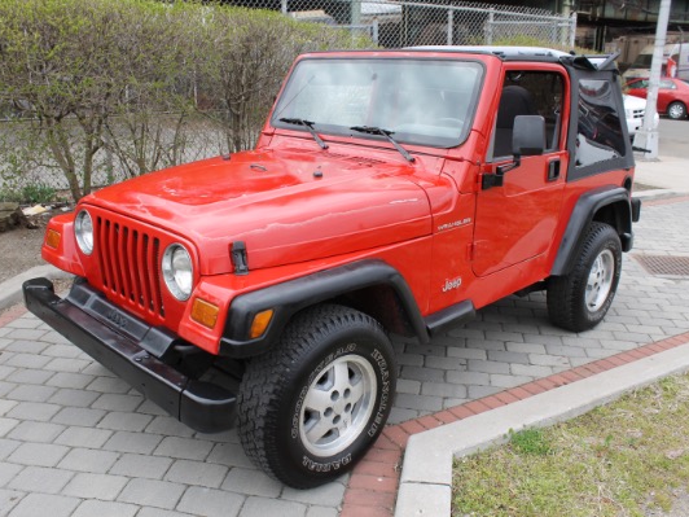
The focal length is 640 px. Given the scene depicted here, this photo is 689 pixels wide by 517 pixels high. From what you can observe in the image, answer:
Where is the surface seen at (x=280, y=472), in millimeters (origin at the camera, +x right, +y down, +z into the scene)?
(-272, 908, 2710)

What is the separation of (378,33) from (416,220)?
8.56 m

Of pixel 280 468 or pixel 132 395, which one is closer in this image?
pixel 280 468

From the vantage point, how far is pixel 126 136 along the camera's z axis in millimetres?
6666

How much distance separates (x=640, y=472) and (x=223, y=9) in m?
6.03

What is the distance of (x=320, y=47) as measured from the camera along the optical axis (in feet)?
26.1

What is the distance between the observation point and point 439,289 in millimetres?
3340

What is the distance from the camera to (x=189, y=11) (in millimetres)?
6593

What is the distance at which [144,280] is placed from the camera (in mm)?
2826

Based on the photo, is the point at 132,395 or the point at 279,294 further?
the point at 132,395

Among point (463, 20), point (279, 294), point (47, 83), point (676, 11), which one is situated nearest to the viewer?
point (279, 294)

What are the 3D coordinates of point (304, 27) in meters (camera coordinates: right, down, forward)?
(-0.48, -2.78, 7.68)

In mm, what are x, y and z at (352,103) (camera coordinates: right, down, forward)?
(51, -939, 3849)

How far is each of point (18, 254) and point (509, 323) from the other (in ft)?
14.5

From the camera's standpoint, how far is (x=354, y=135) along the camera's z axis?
12.3 feet

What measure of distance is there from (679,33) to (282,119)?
37.8 m

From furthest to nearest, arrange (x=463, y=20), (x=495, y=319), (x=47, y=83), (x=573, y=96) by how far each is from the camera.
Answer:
(x=463, y=20) > (x=47, y=83) > (x=495, y=319) > (x=573, y=96)

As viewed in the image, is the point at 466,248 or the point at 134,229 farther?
the point at 466,248

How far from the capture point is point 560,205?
4108 millimetres

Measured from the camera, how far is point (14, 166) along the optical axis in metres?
6.33

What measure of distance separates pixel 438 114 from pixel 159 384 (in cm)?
204

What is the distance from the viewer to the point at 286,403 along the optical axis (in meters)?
2.59

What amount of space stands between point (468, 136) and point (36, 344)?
314 cm
